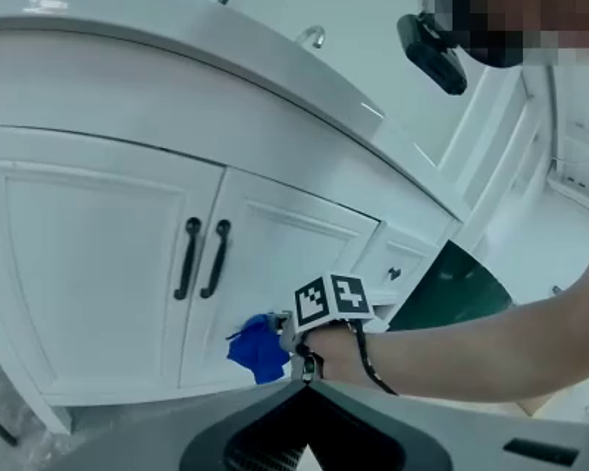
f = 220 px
Q: The cloth at x=256, y=348 farther than the white cabinet at x=107, y=272 by, in metres? Just the number.
A: 0.125
Q: The spot at pixel x=460, y=99 farther than the spot at pixel x=190, y=363 by, in metres? Just the number.
A: 0.796
Q: The spot at pixel x=392, y=148 farther than the spot at pixel x=122, y=182 by, in metres? Just the number.
A: 0.118
Q: The spot at pixel x=359, y=151 farther than the spot at pixel x=162, y=191 by, in metres? Just the number.
A: 0.092
